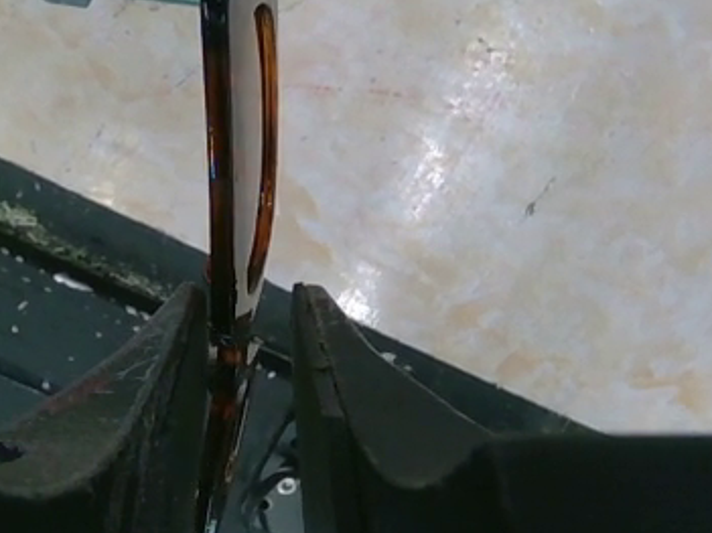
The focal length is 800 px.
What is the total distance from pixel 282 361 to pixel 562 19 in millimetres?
204

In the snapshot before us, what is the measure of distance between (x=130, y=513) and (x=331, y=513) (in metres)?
0.024

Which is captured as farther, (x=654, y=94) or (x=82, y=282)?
(x=82, y=282)

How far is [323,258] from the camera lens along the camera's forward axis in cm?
37.3

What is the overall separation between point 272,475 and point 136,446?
0.345 metres

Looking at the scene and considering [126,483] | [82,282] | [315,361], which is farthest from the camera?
[82,282]

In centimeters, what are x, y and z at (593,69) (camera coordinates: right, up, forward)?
(10.1, 8.4, 34.4)

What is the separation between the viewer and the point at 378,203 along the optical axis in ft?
1.193

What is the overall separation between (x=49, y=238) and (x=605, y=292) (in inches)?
10.53

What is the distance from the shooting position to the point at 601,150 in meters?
0.358

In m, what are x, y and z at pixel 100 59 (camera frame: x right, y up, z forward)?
(-0.112, 0.090, 0.332)

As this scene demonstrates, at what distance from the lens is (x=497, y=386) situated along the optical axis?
15.96 inches

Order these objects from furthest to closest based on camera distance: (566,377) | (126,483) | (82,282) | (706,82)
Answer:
(566,377), (82,282), (706,82), (126,483)

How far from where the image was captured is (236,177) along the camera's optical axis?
0.123m

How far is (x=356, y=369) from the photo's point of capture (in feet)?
0.331

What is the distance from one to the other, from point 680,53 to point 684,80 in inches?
0.46

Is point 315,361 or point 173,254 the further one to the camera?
point 173,254

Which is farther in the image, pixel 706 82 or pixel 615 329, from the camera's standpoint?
pixel 615 329

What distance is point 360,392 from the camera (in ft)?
0.309

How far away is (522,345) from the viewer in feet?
1.295

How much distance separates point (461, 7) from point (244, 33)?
9.21 inches

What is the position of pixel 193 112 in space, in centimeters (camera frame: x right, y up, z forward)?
(-7.2, 6.8, 34.3)

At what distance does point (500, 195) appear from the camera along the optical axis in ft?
1.196
